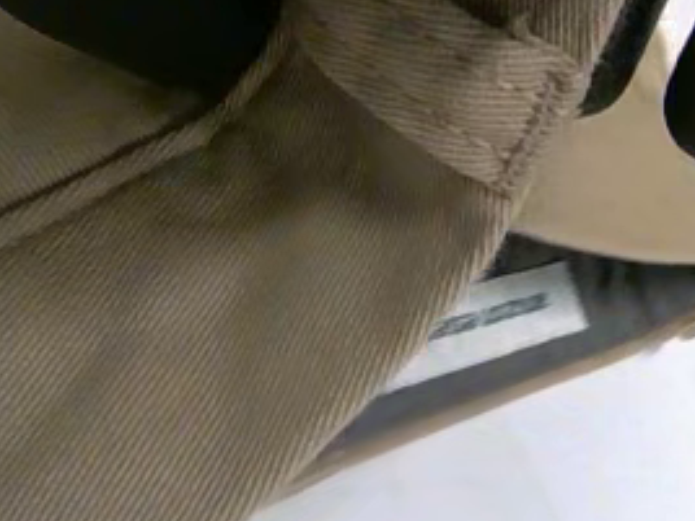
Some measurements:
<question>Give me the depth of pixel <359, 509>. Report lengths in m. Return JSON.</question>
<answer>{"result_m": 0.20}</answer>
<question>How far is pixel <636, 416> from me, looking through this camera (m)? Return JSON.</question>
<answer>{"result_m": 0.25}</answer>
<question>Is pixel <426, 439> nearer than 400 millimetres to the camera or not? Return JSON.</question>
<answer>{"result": true}</answer>
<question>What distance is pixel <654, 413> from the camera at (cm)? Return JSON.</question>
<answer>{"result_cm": 26}</answer>
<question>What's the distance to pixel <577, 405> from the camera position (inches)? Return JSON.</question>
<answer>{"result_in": 9}</answer>
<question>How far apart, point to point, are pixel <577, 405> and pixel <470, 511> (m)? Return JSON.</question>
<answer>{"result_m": 0.04}</answer>
